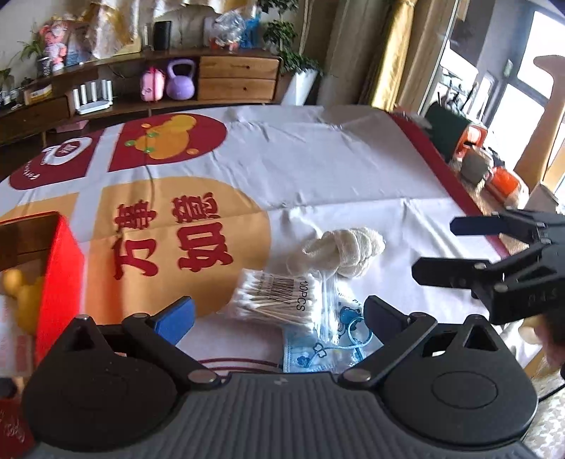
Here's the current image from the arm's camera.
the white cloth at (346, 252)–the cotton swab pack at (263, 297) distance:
3.7 in
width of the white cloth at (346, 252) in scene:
1.7 in
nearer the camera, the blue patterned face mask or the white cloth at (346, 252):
the blue patterned face mask
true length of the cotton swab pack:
3.0 in
